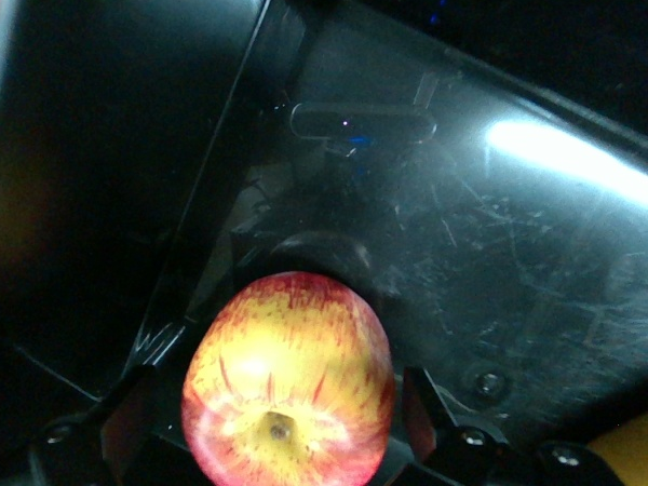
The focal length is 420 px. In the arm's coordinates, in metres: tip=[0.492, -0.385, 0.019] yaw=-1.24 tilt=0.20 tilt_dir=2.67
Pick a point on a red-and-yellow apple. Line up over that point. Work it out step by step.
Red-and-yellow apple: at (280, 346)
Spot straight below the gripper: (279, 389)
Error right in the picture ~ 0.010 m
Error up in the picture ~ 0.041 m
Picture right, in the arm's axes = (cos(yaw), sin(yaw)) = (cos(-1.24), sin(-1.24)) = (0.325, -0.946)
Picture up, in the arm's axes = (-sin(yaw), cos(yaw)) = (0.946, 0.325)
Move = error right * picture right + error up * picture up = 0.010 * (0.325, -0.946) + 0.041 * (0.946, 0.325) = (0.042, 0.004) m
Goal = tip + move = (0.492, -0.385) + (0.042, 0.004) = (0.534, -0.381) m
Distance to move = sqrt(0.042**2 + 0.004**2) = 0.042 m
Lined up before moving (within 0.02 m)? 0.042 >= 0.02, so no
